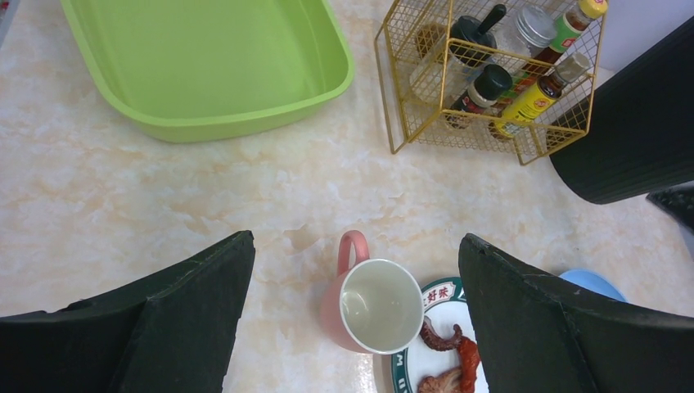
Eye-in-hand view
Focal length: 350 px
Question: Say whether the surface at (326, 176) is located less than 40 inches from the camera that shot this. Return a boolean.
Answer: true

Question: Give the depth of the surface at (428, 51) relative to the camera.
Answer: Estimated at 46.9 centimetres.

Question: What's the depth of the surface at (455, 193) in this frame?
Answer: I'd say 52.3 centimetres.

